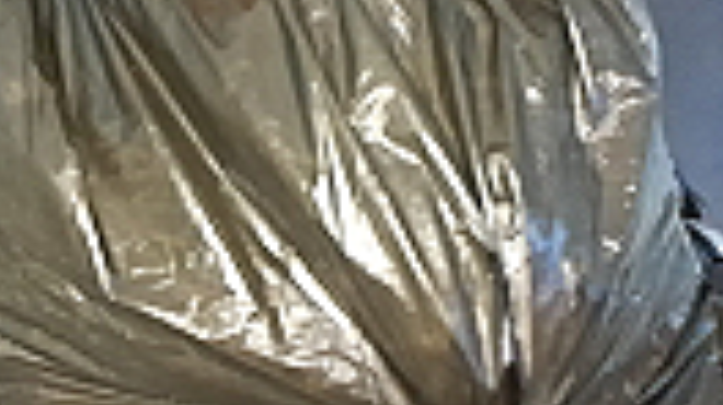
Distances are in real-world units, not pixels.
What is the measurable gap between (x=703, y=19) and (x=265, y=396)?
58.5 centimetres

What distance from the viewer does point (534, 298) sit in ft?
0.410

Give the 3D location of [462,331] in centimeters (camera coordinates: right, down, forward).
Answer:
(2.5, 3.2, 12.2)

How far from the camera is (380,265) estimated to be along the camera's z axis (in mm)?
125

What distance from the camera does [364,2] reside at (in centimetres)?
13.4

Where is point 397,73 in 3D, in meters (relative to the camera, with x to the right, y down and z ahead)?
(0.009, -0.034, 0.130)

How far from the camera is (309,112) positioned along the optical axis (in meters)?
0.130

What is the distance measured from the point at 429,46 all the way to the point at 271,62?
42 millimetres

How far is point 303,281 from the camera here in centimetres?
13.2

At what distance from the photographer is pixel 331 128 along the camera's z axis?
129mm

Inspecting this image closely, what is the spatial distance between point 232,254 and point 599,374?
0.347 ft

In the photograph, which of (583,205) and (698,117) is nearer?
(583,205)

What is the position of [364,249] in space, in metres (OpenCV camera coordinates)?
(0.001, 0.012, 0.126)

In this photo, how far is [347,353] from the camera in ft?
0.423

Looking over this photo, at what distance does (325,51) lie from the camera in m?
0.133

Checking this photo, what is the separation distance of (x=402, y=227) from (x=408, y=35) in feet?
0.167

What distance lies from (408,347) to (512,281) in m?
0.031

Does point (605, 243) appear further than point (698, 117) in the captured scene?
No

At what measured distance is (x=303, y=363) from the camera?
0.131m

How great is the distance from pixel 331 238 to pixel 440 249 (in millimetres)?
28
